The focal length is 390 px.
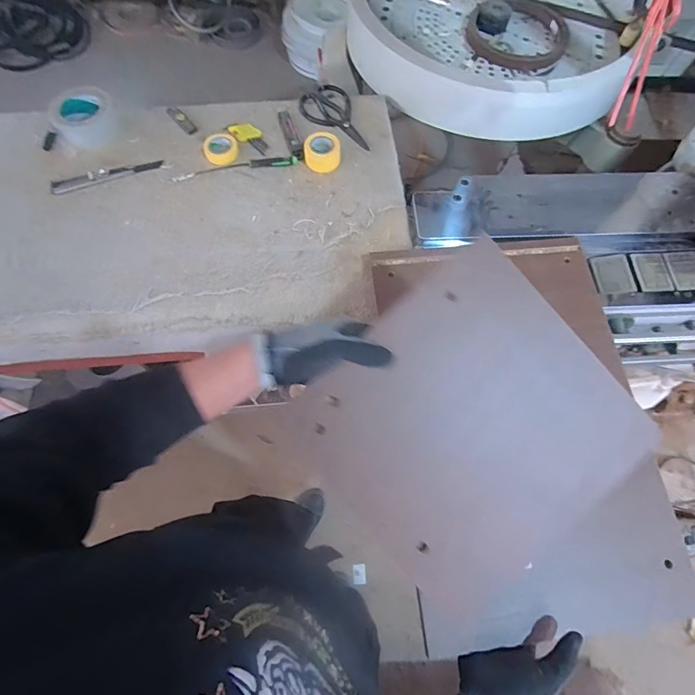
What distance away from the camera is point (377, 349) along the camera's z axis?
0.427 meters

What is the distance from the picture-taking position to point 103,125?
2.474 feet

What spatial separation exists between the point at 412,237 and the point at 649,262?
1.397ft

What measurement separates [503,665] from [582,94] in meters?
0.930

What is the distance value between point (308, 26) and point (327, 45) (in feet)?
4.327

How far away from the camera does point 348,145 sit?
2.479 ft

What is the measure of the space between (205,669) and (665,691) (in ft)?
6.283

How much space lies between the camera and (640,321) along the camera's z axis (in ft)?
2.480

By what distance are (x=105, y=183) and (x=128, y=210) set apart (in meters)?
0.080

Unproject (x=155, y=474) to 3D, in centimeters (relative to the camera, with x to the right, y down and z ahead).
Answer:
(-66.9, 44.4, 137.3)

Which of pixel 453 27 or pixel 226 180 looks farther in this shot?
pixel 453 27

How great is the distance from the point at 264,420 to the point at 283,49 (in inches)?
75.74

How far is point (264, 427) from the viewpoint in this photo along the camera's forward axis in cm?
152.1

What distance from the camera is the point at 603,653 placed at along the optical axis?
132.2cm

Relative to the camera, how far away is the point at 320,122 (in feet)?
2.632

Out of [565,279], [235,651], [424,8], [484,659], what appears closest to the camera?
[235,651]

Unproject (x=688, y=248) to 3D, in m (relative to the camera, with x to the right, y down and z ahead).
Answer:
(0.615, -0.179, 0.709)

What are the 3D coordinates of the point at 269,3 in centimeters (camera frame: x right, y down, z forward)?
(-42.0, -184.5, 210.9)

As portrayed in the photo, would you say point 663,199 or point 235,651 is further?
point 663,199

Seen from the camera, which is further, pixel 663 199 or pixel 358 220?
pixel 663 199

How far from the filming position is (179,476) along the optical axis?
1423mm

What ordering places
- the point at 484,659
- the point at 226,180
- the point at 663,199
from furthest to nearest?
the point at 663,199 → the point at 226,180 → the point at 484,659

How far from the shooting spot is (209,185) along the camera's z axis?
29.06 inches
